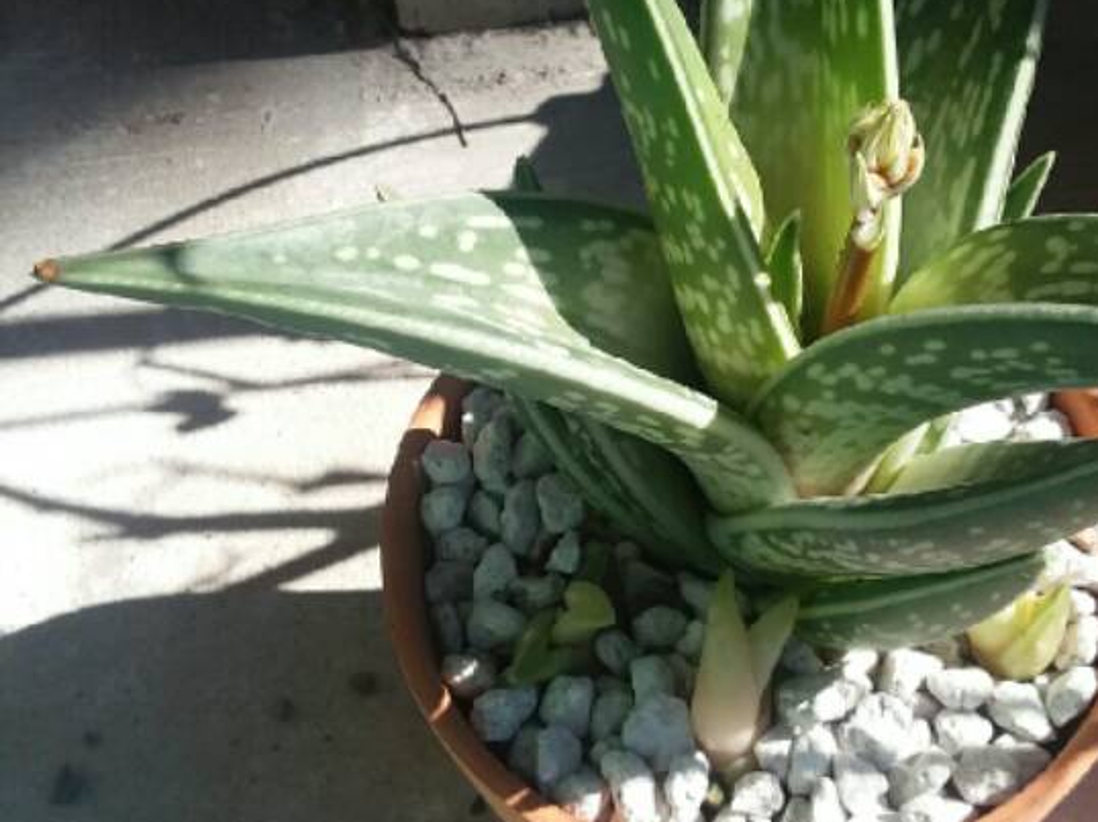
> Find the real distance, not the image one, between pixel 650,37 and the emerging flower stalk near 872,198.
0.044 m
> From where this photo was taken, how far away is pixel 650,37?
0.502 m
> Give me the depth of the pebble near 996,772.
0.589 m
